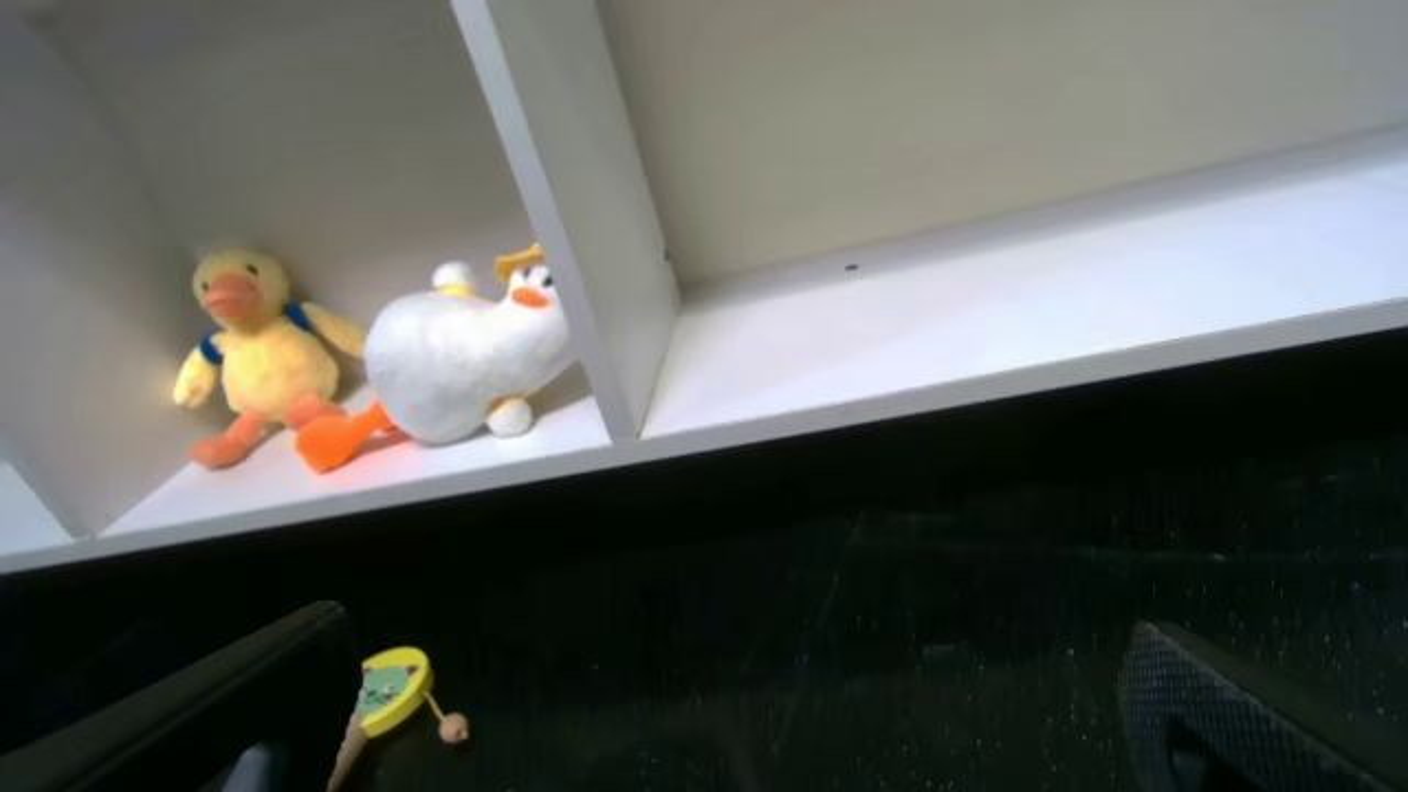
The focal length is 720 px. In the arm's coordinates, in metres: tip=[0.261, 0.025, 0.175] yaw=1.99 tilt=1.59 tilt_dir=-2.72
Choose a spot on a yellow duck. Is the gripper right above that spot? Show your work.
Yellow duck: pixel (260, 355)
Spot straight below the gripper: below the picture
Gap right in the picture: about -0.290 m
Gap up in the picture: about 0.315 m
Picture right, in the arm's axes = (cos(yaw), sin(yaw)) = (cos(1.99), sin(1.99)) = (-0.407, 0.913)
Picture up, in the arm's axes = (-sin(yaw), cos(yaw)) = (-0.913, -0.407)
Move = gap right * picture right + gap up * picture up = -0.290 * (-0.407, 0.913) + 0.315 * (-0.913, -0.407) = (-0.170, -0.393) m
New position = tip + move = (0.261, 0.025) + (-0.170, -0.393) = (0.091, -0.368) m
Distance to move = sqrt((-0.170)^2 + (-0.393)^2) = 0.428 m
Lined up (within 0.02 m)? 0.428 >= 0.02, so no
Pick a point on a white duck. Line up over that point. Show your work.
White duck: pixel (452, 364)
Spot straight below the gripper: below the picture
Gap right in the picture: about -0.137 m
Gap up in the picture: about 0.232 m
Picture right, in the arm's axes = (cos(yaw), sin(yaw)) = (cos(1.99), sin(1.99)) = (-0.407, 0.913)
Picture up, in the arm's axes = (-sin(yaw), cos(yaw)) = (-0.913, -0.407)
Move = gap right * picture right + gap up * picture up = -0.137 * (-0.407, 0.913) + 0.232 * (-0.913, -0.407) = (-0.156, -0.220) m
New position = tip + move = (0.261, 0.025) + (-0.156, -0.220) = (0.105, -0.195) m
Distance to move = sqrt((-0.156)^2 + (-0.220)^2) = 0.270 m
Lined up before the move (within 0.02 m)? 0.270 >= 0.02, so no
